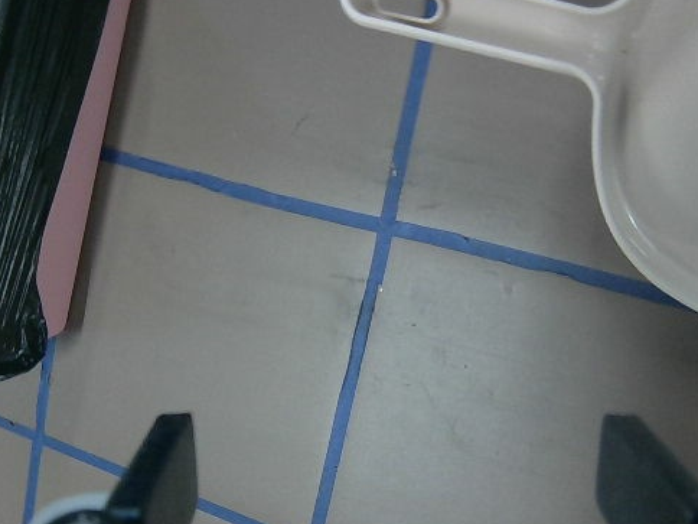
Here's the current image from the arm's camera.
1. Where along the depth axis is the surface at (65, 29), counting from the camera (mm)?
~428 mm.
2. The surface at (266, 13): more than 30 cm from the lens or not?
Yes.
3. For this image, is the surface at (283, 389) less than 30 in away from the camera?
Yes.
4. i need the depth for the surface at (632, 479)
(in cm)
~12.7 cm.
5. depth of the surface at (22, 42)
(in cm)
~41.0 cm.
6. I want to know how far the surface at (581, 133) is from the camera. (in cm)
~39.0 cm.
